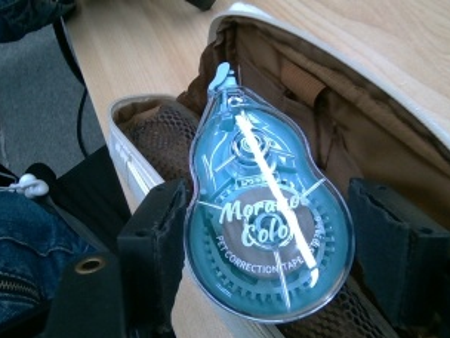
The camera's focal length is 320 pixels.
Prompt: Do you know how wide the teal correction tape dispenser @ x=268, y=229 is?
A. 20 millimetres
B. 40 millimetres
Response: B.

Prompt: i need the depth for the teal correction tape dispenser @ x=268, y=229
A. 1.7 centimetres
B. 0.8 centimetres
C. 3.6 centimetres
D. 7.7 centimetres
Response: D.

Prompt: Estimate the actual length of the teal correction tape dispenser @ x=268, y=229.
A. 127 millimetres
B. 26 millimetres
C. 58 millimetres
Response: C.

